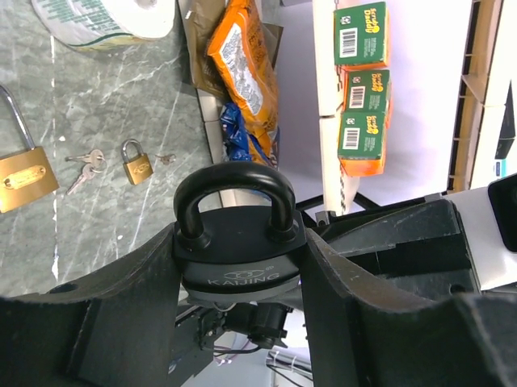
Operator: What's the distance to the toilet roll from the camera position?
Robot: 11.5 inches.
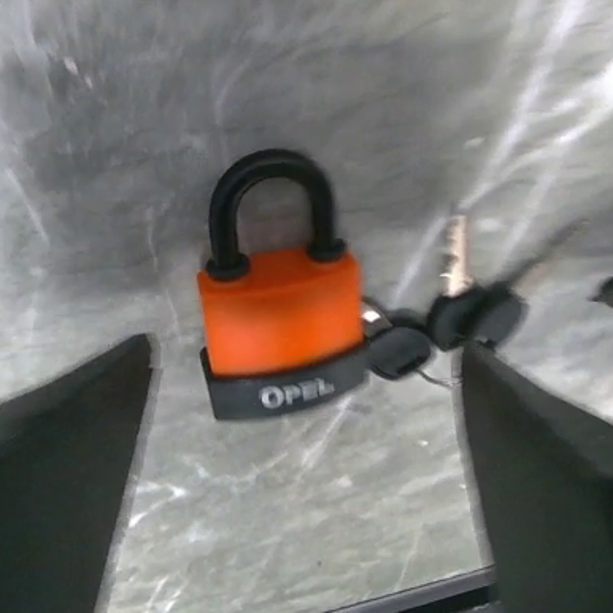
Operator: What's the distance to the padlock seen at [285, 351] from the camera position?
Robot: 6.4 inches.
